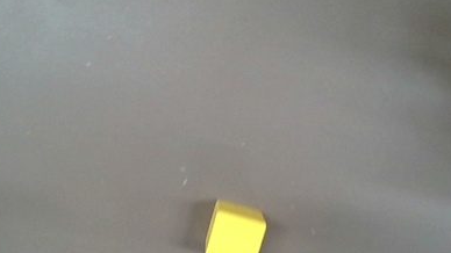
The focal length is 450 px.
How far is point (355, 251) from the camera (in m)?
0.49
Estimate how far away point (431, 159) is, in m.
0.47
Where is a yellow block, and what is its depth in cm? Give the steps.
Pixel: (237, 226)
Opposite edges: (209, 229), (260, 242)
Span in pixels = √((260 - 209)² + (242 - 229)²) = 53 px
True span ≈ 5.0 cm
Depth = focal length · true span / span in pixels = 450 · 5.0 / 53 = 42.5 cm
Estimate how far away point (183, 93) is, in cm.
46.0
